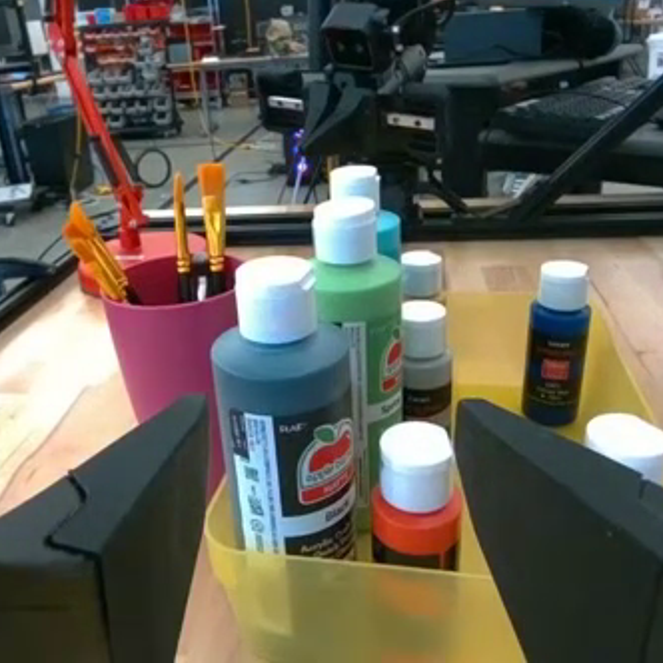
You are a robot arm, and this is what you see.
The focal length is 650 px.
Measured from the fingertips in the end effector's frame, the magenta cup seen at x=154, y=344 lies 3 inches left, 3 inches down and 8 inches forward.
